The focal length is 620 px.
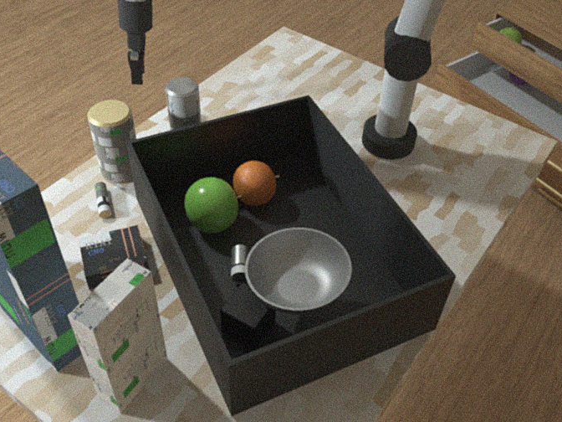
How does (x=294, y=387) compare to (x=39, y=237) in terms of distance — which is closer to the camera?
(x=39, y=237)

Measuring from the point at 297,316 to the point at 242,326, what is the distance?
9.5 centimetres

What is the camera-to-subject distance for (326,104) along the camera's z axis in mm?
1190

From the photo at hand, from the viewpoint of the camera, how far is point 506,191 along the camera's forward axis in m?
1.043

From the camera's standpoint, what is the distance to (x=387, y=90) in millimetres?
1014

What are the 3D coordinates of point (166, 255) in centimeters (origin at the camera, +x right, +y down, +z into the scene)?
(-15.8, 6.2, 86.6)

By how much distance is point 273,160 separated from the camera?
106.7 cm

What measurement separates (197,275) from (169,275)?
41mm

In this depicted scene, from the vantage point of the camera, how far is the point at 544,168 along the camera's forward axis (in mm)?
1787

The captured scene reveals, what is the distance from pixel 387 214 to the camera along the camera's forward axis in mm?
868

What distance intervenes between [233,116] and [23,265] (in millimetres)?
420

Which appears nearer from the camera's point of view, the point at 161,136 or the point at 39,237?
the point at 39,237

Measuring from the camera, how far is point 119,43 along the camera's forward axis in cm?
244.2

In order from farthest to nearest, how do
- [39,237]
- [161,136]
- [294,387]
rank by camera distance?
[161,136]
[294,387]
[39,237]

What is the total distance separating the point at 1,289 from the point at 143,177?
9.04 inches

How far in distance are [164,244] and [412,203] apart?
412 mm

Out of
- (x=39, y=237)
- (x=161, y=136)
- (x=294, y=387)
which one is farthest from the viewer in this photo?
(x=161, y=136)

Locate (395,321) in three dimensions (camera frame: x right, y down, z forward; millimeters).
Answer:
(142, 137, 775)

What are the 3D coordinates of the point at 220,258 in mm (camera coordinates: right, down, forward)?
(-89, 69, 920)

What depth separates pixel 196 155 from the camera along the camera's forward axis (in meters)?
0.983

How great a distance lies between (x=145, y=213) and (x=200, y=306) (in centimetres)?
26.4

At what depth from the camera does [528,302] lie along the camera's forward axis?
1.655m
